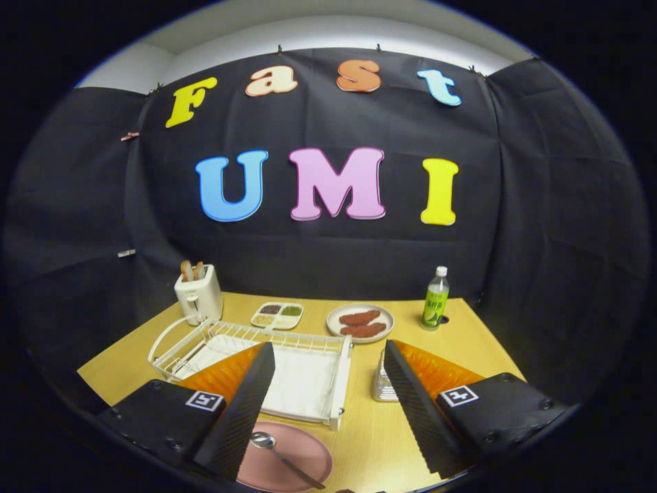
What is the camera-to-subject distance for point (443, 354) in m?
0.442

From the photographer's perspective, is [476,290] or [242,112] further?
[476,290]

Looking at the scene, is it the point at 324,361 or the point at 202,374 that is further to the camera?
the point at 324,361

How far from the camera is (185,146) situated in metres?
0.720

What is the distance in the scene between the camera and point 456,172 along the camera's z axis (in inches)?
29.51

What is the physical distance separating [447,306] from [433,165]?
60.1 centimetres

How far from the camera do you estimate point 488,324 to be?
0.801 metres

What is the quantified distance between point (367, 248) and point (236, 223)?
501 millimetres

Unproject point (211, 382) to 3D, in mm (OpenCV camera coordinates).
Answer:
(-58, 76, 79)

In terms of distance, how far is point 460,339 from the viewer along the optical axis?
0.483 metres

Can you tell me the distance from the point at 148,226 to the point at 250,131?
2.147 feet

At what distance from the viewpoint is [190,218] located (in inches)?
31.08

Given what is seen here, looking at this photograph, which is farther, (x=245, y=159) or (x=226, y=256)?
(x=226, y=256)

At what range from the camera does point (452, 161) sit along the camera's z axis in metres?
0.741

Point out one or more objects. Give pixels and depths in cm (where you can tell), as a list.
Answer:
- rack [301, 380]: 38.8 cm
- pink plate [308, 451]
- basket [384, 383]: 31.4 cm

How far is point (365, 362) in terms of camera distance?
1.460 ft

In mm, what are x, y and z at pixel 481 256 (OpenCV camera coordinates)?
(677, 43, 826)

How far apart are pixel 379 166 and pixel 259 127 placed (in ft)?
1.592
